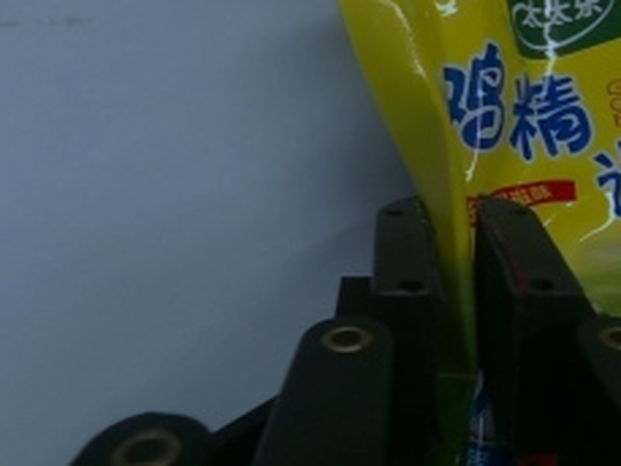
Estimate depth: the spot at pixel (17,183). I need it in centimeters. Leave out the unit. 12
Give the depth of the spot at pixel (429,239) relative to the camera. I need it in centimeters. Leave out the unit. 9
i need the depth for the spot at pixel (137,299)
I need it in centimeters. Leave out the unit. 11
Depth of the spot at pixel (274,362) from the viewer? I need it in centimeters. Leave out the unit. 11
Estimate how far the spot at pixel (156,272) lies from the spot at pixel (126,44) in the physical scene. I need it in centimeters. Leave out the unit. 6
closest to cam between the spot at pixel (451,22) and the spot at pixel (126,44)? spot at pixel (451,22)
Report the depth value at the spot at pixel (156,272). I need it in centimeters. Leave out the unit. 12
